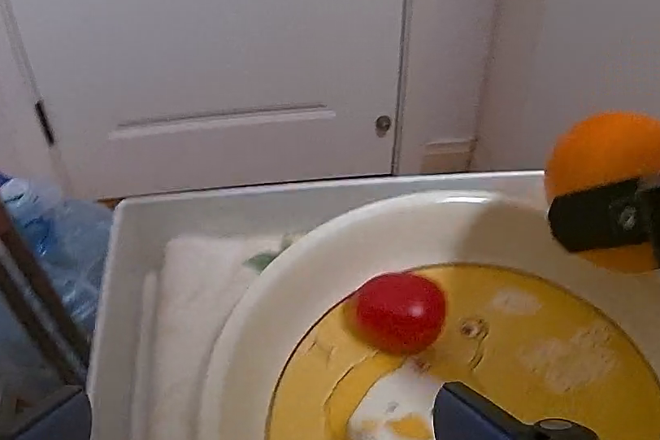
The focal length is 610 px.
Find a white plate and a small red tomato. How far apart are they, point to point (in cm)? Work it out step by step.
White plate: pixel (426, 229), depth ≈ 24.6 cm
Small red tomato: pixel (399, 310), depth ≈ 21.7 cm
Offset in the image plane ≈ 3.6 cm
Depth offset = 24.6 − 21.7 = 2.9 cm
Distance = √(offset in the image plane² + depth offset²) = √(3.6² + 2.9²) = 4.6 cm
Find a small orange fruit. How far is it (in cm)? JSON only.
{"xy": [606, 148], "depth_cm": 16.1}
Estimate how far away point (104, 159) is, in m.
1.311
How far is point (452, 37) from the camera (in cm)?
112.2
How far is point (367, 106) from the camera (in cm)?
124.5
